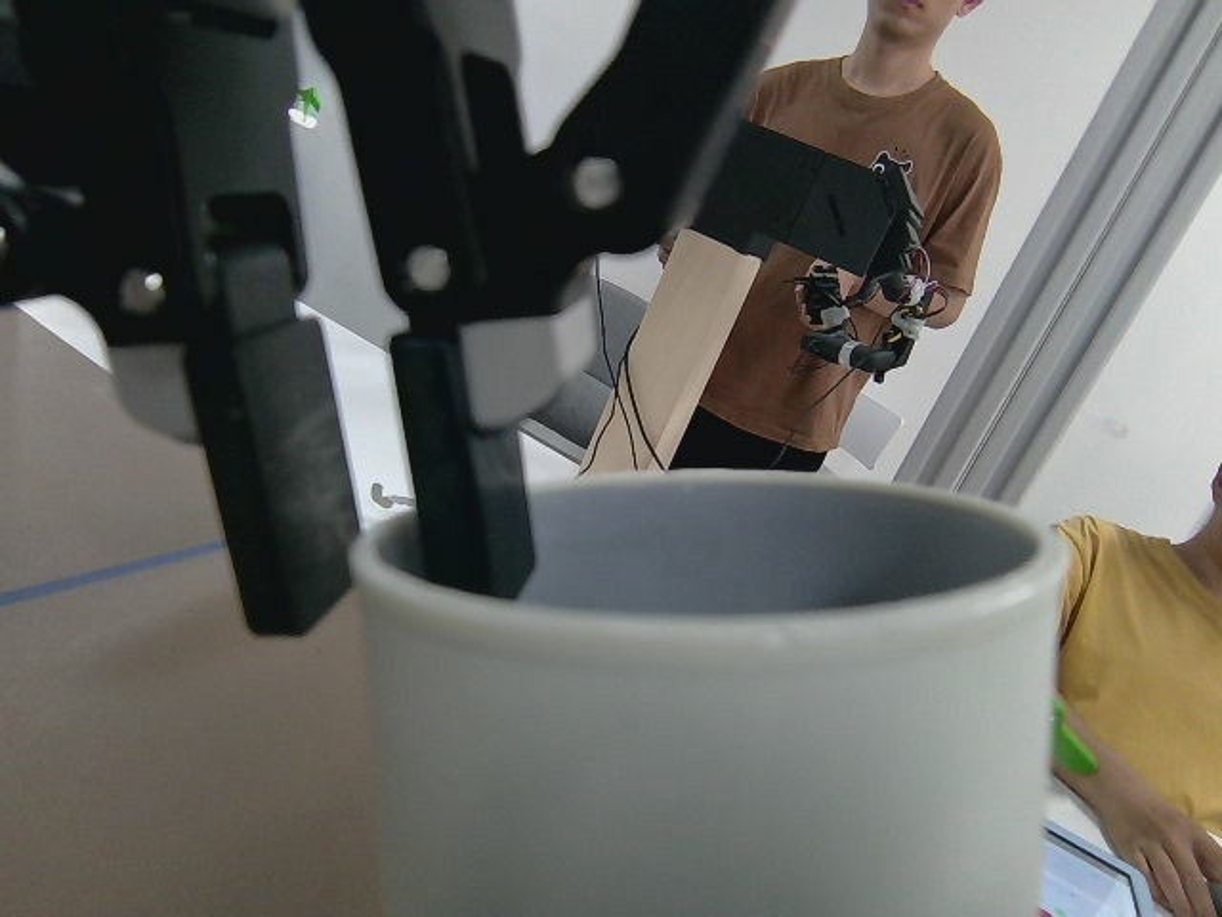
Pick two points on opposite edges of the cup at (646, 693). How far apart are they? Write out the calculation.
Actual size ≈ 8.8 cm
Edges: (373, 693), (1051, 693)
Size in the image = 1051 - 373 = 678 px
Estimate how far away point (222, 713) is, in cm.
47.0
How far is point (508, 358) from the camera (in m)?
0.099
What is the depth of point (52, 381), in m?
0.729
